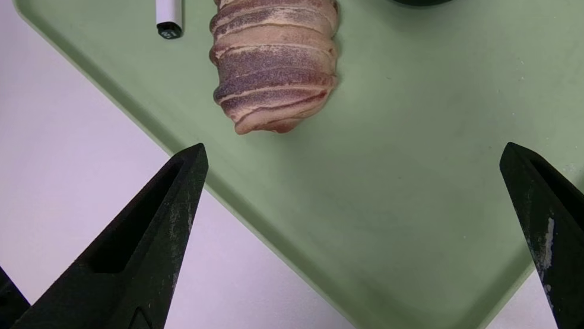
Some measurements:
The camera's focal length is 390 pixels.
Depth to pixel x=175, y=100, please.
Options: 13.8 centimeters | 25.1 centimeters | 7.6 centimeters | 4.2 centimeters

25.1 centimeters

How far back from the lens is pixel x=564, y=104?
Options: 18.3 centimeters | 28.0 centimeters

18.3 centimeters

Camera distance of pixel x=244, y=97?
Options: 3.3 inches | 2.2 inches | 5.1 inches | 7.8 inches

7.8 inches

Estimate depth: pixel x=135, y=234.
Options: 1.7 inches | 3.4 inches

3.4 inches

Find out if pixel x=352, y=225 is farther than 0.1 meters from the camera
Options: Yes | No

Yes

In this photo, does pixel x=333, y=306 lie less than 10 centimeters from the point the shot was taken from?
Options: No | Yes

No

